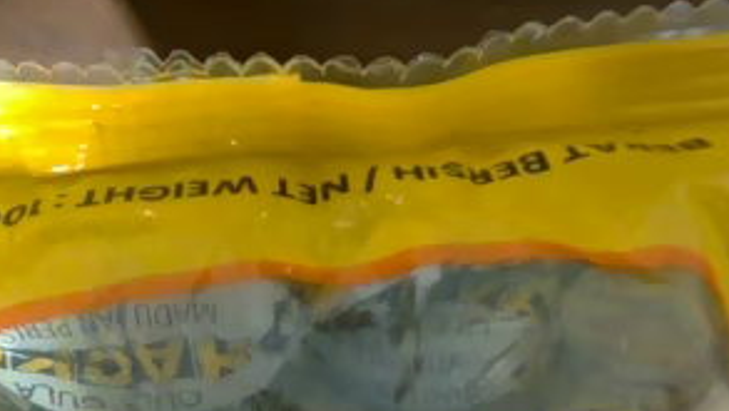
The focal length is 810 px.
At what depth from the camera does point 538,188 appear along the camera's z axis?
0.101 meters

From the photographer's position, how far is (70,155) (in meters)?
0.102

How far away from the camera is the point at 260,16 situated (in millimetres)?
116

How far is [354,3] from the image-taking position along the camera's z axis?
11.6 cm

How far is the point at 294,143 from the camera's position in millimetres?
107

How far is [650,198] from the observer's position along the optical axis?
0.101 meters

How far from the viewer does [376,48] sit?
0.118m

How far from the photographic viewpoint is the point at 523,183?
0.101 metres

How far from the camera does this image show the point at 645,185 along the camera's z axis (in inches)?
4.00
